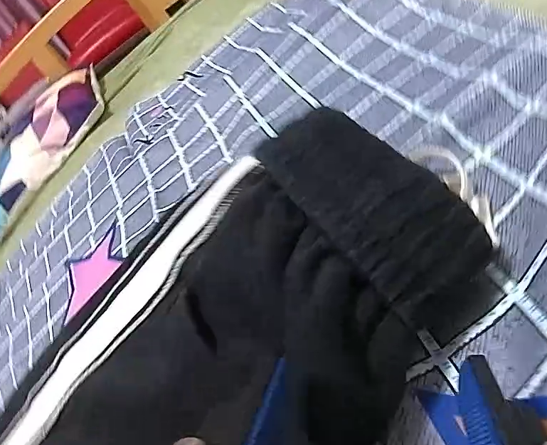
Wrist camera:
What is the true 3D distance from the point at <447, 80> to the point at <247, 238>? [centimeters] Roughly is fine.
18 centimeters
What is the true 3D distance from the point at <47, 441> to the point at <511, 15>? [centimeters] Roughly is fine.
48 centimeters
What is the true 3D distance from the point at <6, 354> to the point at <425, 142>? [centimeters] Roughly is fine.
50 centimeters
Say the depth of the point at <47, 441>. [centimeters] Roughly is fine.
28 centimeters
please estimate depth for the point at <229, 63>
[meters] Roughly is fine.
0.53 meters
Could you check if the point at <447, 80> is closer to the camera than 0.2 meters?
no
